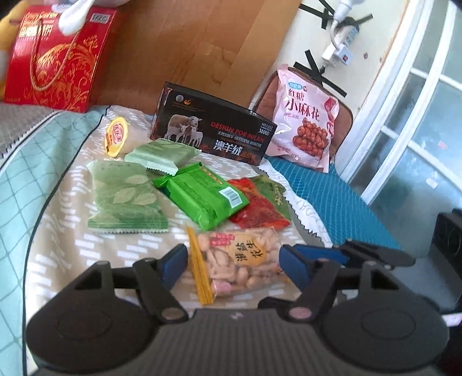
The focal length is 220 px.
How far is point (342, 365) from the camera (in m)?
0.034
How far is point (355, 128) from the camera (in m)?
0.664
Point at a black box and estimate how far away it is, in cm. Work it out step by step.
Location: (213, 127)
Edges: (207, 153), (221, 98)
Apparent size = √((221 - 207)² + (153 - 98)²) = 57 px
Real size ≈ 9.1 cm
Depth = focal length · real size / apparent size = 220 · 9.1 / 57 = 35.1 cm
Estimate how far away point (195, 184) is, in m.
0.212
